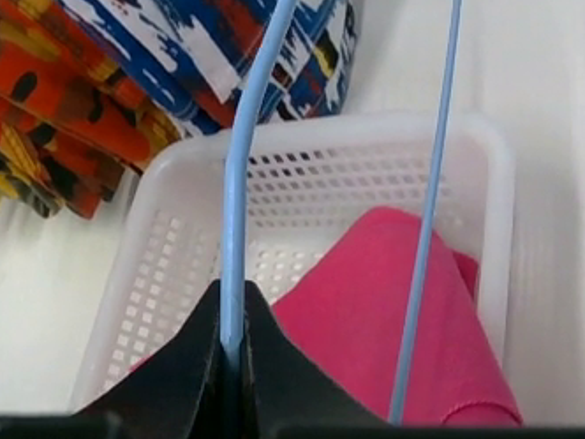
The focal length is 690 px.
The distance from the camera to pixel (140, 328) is 48.1 centimeters.
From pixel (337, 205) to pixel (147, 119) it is 17.3 centimeters.
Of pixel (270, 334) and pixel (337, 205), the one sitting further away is pixel (337, 205).
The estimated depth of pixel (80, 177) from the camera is 56.0 centimeters.
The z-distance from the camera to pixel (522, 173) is 48.1 centimeters.
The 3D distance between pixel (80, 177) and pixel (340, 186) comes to 21.8 centimeters.
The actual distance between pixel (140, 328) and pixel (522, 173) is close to 28.5 centimeters.
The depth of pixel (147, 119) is 55.9 centimeters.
